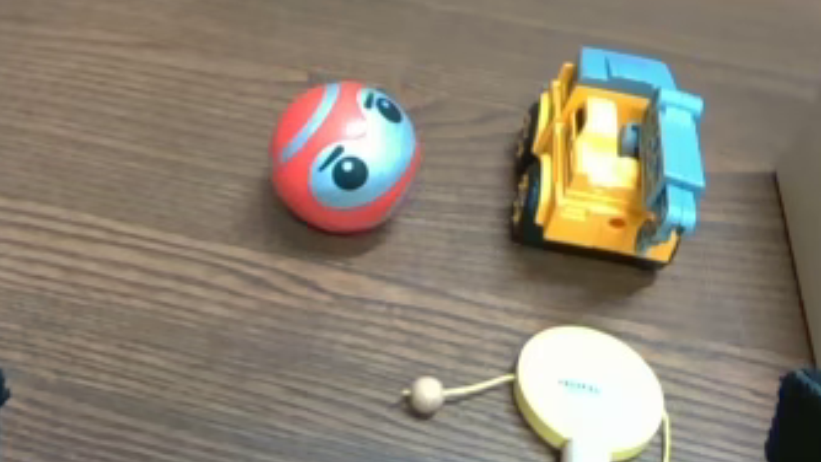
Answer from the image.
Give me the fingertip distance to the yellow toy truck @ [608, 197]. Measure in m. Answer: 0.211 m
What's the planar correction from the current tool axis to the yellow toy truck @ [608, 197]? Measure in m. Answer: right 0.080 m, then down 0.083 m
